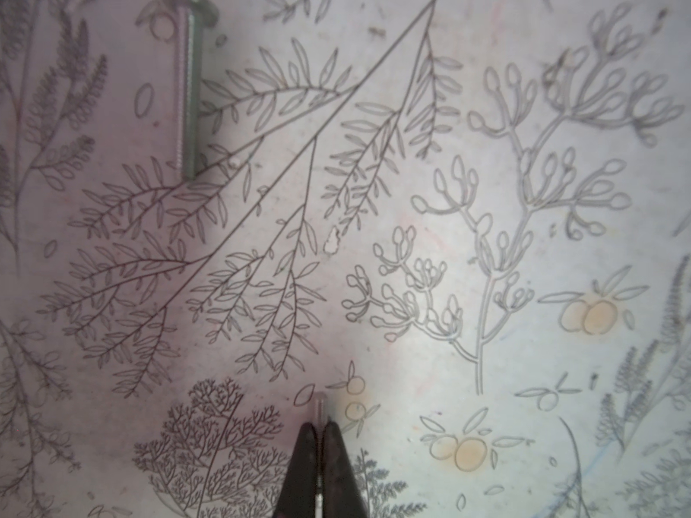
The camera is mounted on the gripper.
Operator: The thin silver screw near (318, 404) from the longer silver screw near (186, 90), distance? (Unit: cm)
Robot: 8.9 cm
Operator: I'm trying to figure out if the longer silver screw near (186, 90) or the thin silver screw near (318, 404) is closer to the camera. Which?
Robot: the longer silver screw
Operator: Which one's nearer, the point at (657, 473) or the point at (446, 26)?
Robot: the point at (446, 26)
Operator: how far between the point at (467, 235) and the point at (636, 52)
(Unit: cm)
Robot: 5.6 cm
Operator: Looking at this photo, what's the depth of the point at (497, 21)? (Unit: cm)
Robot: 7.4 cm
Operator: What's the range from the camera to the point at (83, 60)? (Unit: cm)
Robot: 6.6 cm
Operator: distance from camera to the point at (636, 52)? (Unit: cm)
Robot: 7.9 cm
